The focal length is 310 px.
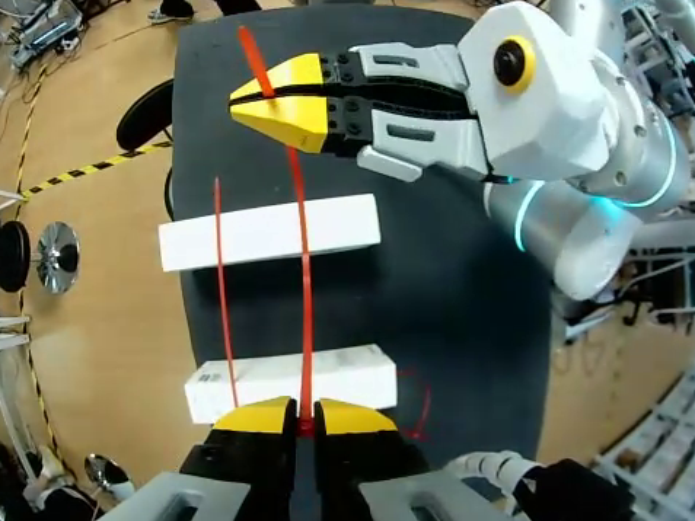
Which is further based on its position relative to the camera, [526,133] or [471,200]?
[471,200]

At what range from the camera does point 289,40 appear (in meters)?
0.48

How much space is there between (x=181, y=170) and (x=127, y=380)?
1227mm

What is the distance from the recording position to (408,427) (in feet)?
1.62

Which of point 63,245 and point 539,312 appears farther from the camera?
point 63,245

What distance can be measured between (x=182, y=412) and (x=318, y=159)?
1.28m

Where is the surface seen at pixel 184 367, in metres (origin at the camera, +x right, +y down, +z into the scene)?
(-0.696, 0.468, 1.144)

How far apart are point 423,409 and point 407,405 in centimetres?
3.5

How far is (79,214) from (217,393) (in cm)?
142.5

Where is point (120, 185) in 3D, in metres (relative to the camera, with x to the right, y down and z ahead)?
(-1.046, -0.363, 1.124)

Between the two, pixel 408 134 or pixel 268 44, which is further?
pixel 268 44

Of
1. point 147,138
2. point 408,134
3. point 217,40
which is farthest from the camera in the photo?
point 147,138

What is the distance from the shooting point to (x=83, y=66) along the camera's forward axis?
3.523 ft

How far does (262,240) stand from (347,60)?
0.851 feet

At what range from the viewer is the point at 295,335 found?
470mm

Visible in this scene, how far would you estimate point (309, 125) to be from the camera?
130 mm

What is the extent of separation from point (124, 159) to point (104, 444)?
5.039 ft

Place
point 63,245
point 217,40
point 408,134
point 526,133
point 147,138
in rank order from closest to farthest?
point 526,133 → point 408,134 → point 217,40 → point 147,138 → point 63,245

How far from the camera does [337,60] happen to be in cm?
13.3

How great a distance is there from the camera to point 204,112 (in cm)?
45.5

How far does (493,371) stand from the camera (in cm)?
51.9

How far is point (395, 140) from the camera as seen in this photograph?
5.38 inches

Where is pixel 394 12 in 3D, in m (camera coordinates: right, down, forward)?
(0.124, -0.549, 0.516)
